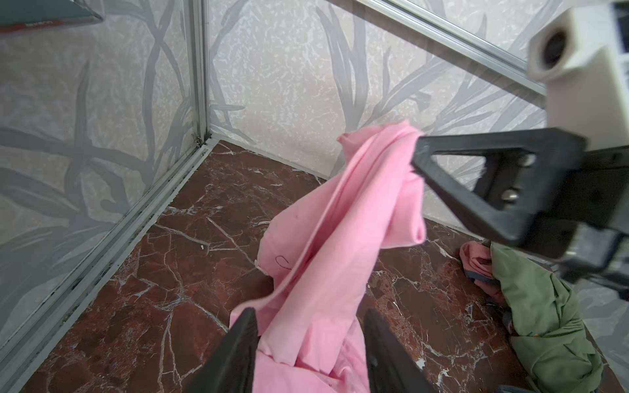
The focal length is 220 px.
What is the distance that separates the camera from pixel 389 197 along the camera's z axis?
14.7 cm

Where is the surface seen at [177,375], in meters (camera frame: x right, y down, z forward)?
(-0.184, 0.227, 0.297)

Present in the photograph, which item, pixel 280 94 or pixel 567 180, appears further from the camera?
pixel 280 94

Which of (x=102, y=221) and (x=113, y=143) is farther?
(x=102, y=221)

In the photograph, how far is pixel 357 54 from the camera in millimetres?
460

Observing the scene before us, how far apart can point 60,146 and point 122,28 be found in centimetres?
17.9

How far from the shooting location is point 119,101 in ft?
1.176

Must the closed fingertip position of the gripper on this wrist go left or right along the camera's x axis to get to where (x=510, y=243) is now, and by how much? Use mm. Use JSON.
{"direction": "right", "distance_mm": 116}

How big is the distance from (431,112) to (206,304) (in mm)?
588

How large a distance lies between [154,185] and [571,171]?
2.105 ft

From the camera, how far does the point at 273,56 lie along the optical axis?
48.4 centimetres

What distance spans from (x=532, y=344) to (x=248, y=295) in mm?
574

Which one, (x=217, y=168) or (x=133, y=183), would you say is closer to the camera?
(x=133, y=183)

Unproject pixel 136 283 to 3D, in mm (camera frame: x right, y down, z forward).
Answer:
(-277, 128, 345)

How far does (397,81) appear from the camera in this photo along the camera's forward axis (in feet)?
1.581

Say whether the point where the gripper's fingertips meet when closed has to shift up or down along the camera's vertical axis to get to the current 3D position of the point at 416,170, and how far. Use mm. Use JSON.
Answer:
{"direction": "up", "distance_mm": 67}

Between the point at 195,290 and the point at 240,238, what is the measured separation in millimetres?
115

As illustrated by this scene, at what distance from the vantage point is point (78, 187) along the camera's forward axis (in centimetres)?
33.5

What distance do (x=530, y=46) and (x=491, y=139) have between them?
87 mm

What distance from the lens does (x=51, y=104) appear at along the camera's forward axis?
268 millimetres

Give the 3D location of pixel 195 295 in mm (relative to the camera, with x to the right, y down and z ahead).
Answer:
(-193, 152, 360)

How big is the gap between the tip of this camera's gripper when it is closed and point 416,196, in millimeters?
103

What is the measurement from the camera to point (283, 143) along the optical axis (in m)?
0.630

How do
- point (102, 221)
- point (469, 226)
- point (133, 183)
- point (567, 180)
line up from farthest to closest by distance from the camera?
point (133, 183)
point (102, 221)
point (469, 226)
point (567, 180)

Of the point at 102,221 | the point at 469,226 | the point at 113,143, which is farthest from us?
the point at 102,221

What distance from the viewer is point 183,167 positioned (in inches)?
20.98

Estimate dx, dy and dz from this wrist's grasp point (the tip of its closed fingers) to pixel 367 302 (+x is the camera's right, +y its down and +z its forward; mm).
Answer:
(110, 152, 355)
